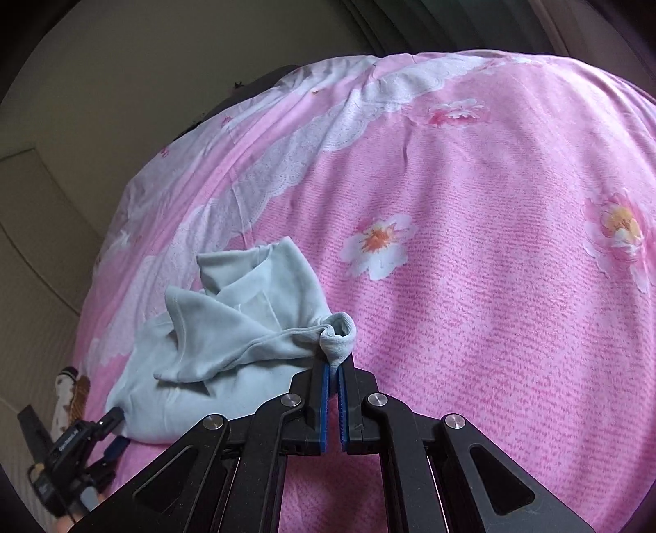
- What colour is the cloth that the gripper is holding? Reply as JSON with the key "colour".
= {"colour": "pale blue-grey"}
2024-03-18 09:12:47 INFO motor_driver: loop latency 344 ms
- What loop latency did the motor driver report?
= The motor driver reported a loop latency of 344 ms.
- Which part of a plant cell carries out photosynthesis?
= Photosynthesis takes place in the chloroplasts.
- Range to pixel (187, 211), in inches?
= 14
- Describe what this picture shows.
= A black two-jaw gripper pinches a piece of crumpled cloth on top of a patterned fabric cover.
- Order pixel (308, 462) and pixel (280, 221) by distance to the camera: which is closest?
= pixel (308, 462)
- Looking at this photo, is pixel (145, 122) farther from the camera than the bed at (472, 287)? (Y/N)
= Y
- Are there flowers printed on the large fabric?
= Yes, there are flowers on it.
